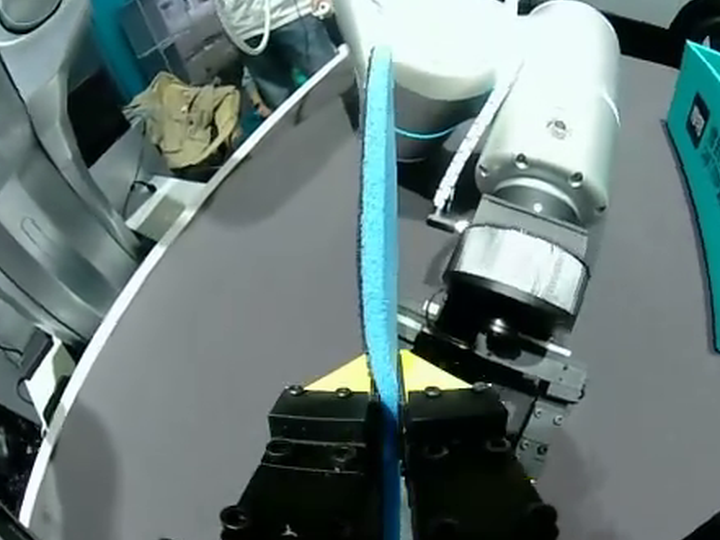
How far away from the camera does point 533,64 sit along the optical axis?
0.19m

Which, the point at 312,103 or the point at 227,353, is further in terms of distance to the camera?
the point at 312,103

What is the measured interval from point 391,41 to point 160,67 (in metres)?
2.07

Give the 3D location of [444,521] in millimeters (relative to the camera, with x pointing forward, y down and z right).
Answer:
(53, 50, 15)

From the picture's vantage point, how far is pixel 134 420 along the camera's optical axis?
27.8 cm

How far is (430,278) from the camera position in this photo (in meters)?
0.30

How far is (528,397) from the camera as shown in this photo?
22.2cm

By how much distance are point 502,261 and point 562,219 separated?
0.272 ft

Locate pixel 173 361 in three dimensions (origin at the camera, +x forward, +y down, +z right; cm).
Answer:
(31.0, 9.8, -19.0)

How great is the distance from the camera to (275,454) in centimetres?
7.7

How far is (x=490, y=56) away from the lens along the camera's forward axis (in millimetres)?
197

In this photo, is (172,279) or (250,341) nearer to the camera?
(250,341)

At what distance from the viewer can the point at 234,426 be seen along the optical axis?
261 millimetres

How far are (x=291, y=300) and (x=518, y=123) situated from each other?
0.24 metres

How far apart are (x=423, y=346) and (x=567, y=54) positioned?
8.87 inches

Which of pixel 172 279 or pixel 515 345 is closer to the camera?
pixel 515 345

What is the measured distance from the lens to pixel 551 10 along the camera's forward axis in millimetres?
192
